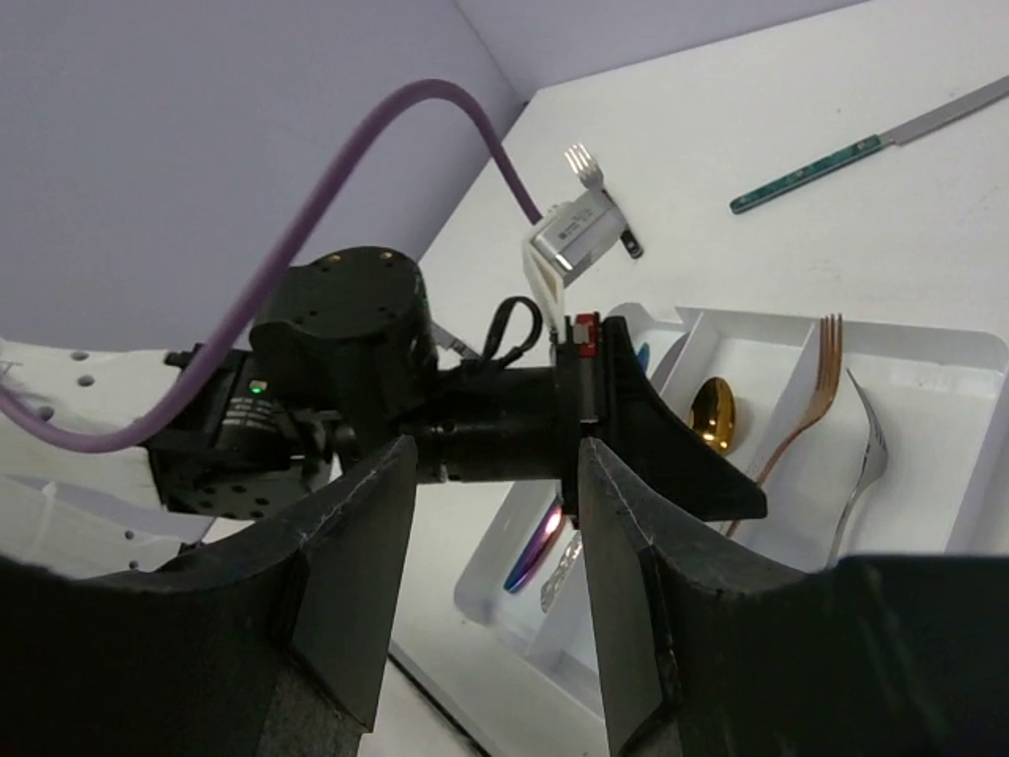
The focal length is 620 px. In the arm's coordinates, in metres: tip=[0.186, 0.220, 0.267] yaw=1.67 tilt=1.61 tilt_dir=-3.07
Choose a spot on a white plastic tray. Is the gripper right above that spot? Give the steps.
White plastic tray: pixel (934, 382)
Spot straight below the gripper: (828, 697)
Gap right in the image ≈ 0.107 m
Gap up in the image ≈ 0.145 m
Image right, in the arm's axes = (cos(yaw), sin(yaw)) = (cos(1.67), sin(1.67)) = (-0.099, 0.995)
Image up, in the arm's axes = (-sin(yaw), cos(yaw)) = (-0.995, -0.099)
Move = gap right · image right + gap up · image up = 0.107 · (-0.099, 0.995) + 0.145 · (-0.995, -0.099) = (-0.155, 0.092) m
Goal = tip + move = (0.186, 0.220) + (-0.155, 0.092) = (0.031, 0.312) m
Distance to move = √((-0.155)² + 0.092²) = 0.180 m
Lined up (within 0.02 m)? 0.180 ≥ 0.02, so no
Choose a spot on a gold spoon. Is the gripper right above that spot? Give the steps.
Gold spoon: pixel (713, 409)
Spot straight below the gripper: (828, 697)
Gap right in the image ≈ -0.011 m
Gap up in the image ≈ 0.169 m
Image right, in the arm's axes = (cos(yaw), sin(yaw)) = (cos(1.67), sin(1.67)) = (-0.099, 0.995)
Image up, in the arm's axes = (-sin(yaw), cos(yaw)) = (-0.995, -0.099)
Move = gap right · image right + gap up · image up = -0.011 · (-0.099, 0.995) + 0.169 · (-0.995, -0.099) = (-0.167, -0.028) m
Goal = tip + move = (0.186, 0.220) + (-0.167, -0.028) = (0.019, 0.192) m
Distance to move = √((-0.167)² + (-0.028)²) = 0.169 m
Lined up (within 0.02 m)? 0.169 ≥ 0.02, so no
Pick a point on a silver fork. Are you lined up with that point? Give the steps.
Silver fork: pixel (877, 453)
Spot straight below the gripper: (828, 697)
Gap right in the image ≈ 0.065 m
Gap up in the image ≈ 0.112 m
Image right, in the arm's axes = (cos(yaw), sin(yaw)) = (cos(1.67), sin(1.67)) = (-0.099, 0.995)
Image up, in the arm's axes = (-sin(yaw), cos(yaw)) = (-0.995, -0.099)
Move = gap right · image right + gap up · image up = 0.065 · (-0.099, 0.995) + 0.112 · (-0.995, -0.099) = (-0.118, 0.054) m
Goal = tip + move = (0.186, 0.220) + (-0.118, 0.054) = (0.068, 0.274) m
Distance to move = √((-0.118)² + 0.054²) = 0.130 m
Lined up (within 0.02 m)? 0.130 ≥ 0.02, so no
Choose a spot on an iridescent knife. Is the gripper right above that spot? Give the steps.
Iridescent knife: pixel (737, 204)
Spot straight below the gripper: (828, 697)
Gap right in the image ≈ 0.051 m, after correcting for the viewing angle (in raw pixels, the point is left of the landing spot)
Gap up in the image ≈ 0.367 m
Image right, in the arm's axes = (cos(yaw), sin(yaw)) = (cos(1.67), sin(1.67)) = (-0.099, 0.995)
Image up, in the arm's axes = (-sin(yaw), cos(yaw)) = (-0.995, -0.099)
Move = gap right · image right + gap up · image up = 0.051 · (-0.099, 0.995) + 0.367 · (-0.995, -0.099) = (-0.370, 0.014) m
Goal = tip + move = (0.186, 0.220) + (-0.370, 0.014) = (-0.184, 0.234) m
Distance to move = √((-0.370)² + 0.014²) = 0.370 m
Lined up (within 0.02 m)? 0.370 ≥ 0.02, so no
